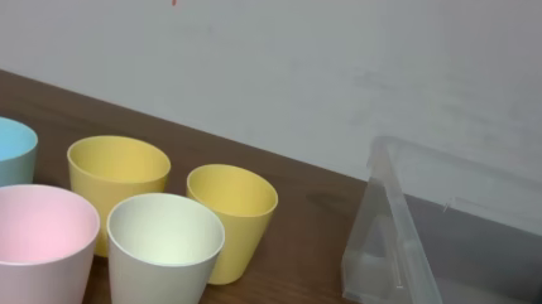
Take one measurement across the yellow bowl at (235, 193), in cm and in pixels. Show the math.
Physical span ≈ 8.6 cm
Opposite edges: (225, 165), (248, 261)
Span in the image = √((248 - 225)² + (261 - 165)²) = 99 px
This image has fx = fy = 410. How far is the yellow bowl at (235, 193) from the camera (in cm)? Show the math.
Distance from the camera = focal length × physical span / span in the image = 410 × 8.6 / 99 = 35.6 cm
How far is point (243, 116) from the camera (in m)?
0.617
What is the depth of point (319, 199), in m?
0.545
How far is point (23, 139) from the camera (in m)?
0.321
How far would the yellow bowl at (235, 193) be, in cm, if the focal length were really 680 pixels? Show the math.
Distance from the camera = focal length × physical span / span in the image = 680 × 8.6 / 99 = 59.1 cm
